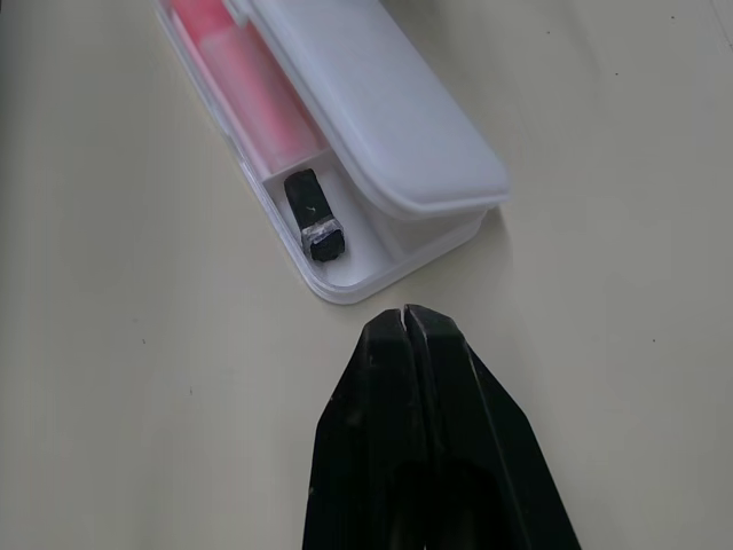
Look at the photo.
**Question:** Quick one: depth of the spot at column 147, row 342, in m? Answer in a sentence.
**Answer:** The spot at column 147, row 342 lies at roughly 0.184 meters from the camera.

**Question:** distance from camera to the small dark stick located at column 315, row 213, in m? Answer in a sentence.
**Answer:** The range from the camera to the small dark stick located at column 315, row 213 is 0.185 meters.

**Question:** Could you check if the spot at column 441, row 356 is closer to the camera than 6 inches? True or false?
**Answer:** True

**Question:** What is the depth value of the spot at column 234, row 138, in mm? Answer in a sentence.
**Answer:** Seen from the camera, the spot at column 234, row 138 lies at a depth of 206 millimeters.

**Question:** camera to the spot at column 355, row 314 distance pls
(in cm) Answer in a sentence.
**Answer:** Along the camera's viewing axis, the spot at column 355, row 314 is 18.9 centimeters out.

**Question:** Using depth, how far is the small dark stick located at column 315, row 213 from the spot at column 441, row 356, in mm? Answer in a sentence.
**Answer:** Between the small dark stick located at column 315, row 213 and the spot at column 441, row 356, the distance is 123 millimeters.

